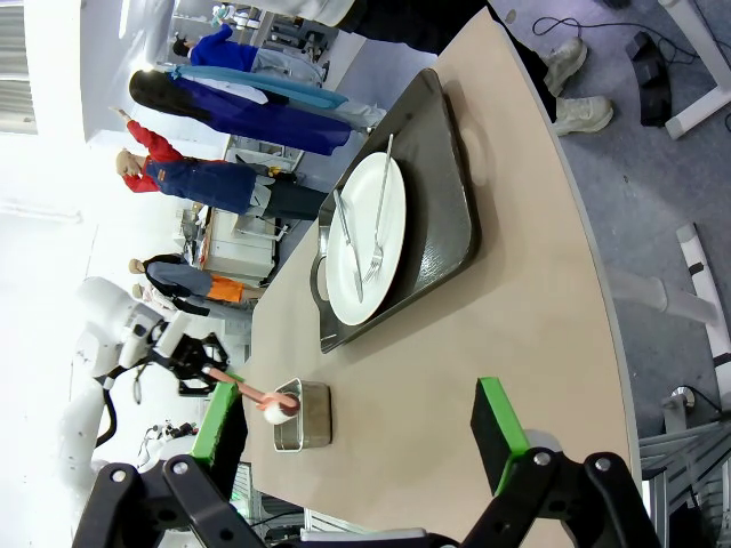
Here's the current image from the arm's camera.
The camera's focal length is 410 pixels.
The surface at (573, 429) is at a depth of 0.274 meters.
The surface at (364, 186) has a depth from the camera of 0.629 meters.
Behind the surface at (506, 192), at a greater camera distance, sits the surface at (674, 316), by 0.505 meters.
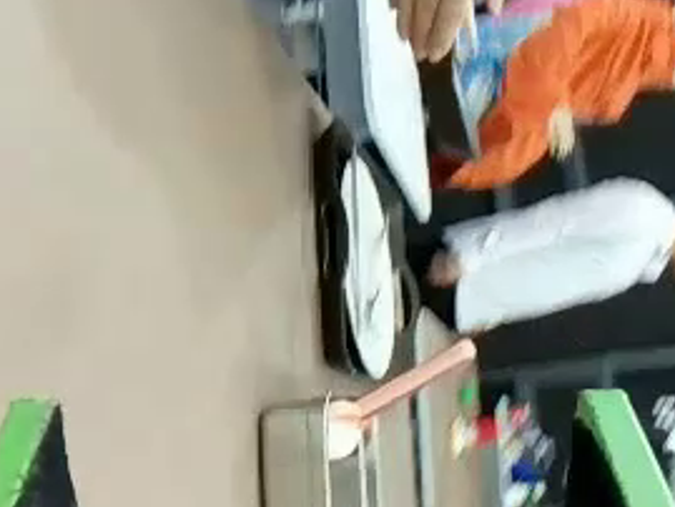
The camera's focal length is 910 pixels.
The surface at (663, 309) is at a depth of 4.936 meters.
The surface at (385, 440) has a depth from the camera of 1.120 meters.
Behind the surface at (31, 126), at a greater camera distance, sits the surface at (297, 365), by 0.388 meters.
